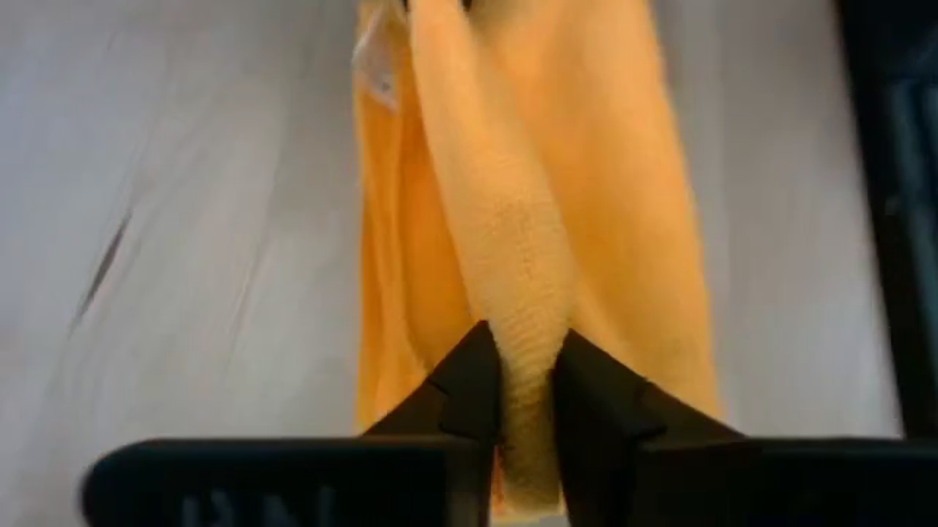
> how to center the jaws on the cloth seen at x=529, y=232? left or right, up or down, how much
Right: 0.2 cm, up: 2.9 cm.
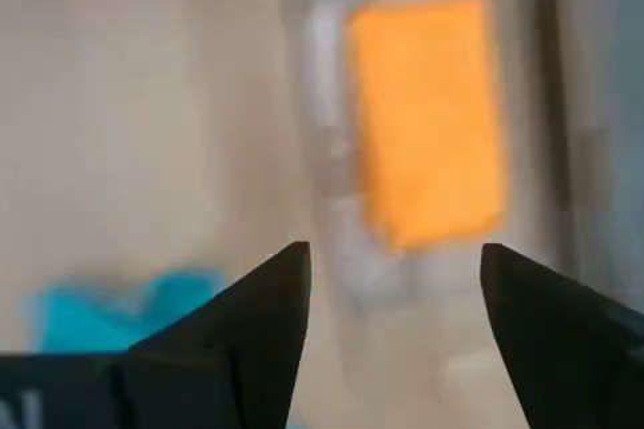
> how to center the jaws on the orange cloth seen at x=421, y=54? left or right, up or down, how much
Right: 2.2 cm, up: 4.5 cm.
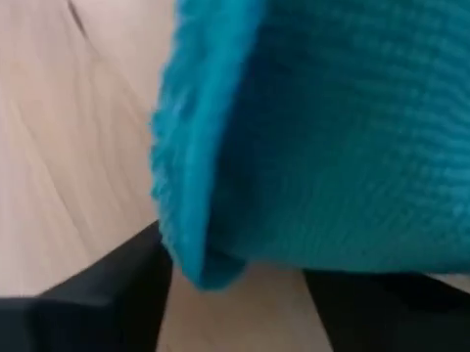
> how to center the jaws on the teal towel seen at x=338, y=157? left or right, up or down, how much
Right: 1.4 cm, up: 3.7 cm.
